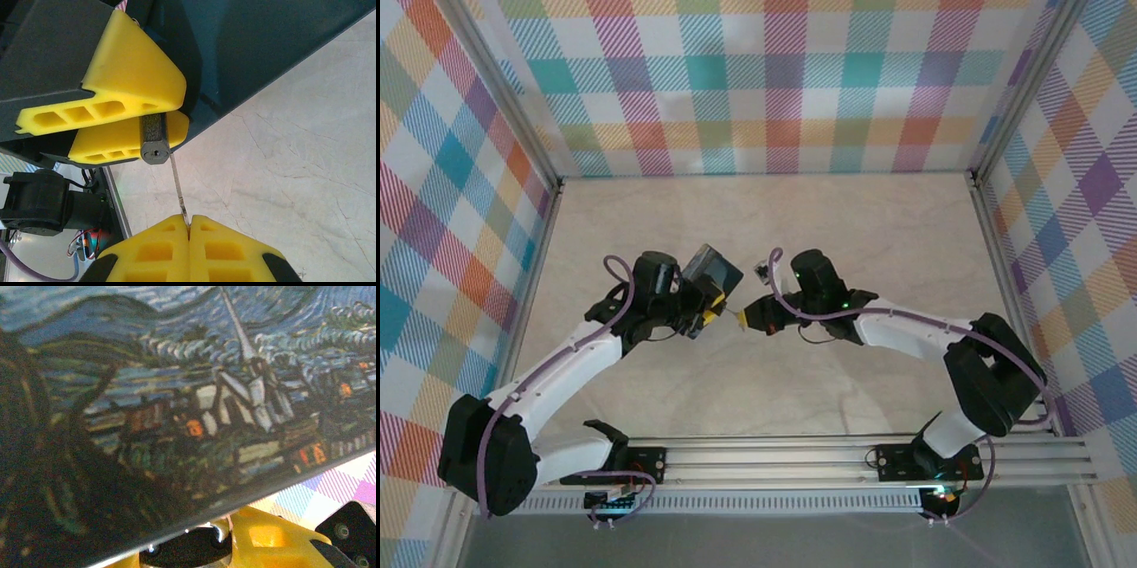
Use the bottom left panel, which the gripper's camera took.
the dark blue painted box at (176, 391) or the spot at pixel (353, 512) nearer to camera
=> dark blue painted box at (176, 391)
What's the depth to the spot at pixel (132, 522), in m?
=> 0.047
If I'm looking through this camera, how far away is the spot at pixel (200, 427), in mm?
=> 50
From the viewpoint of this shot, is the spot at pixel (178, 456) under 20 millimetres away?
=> no
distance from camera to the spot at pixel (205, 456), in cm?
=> 5.0
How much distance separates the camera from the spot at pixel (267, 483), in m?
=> 0.053
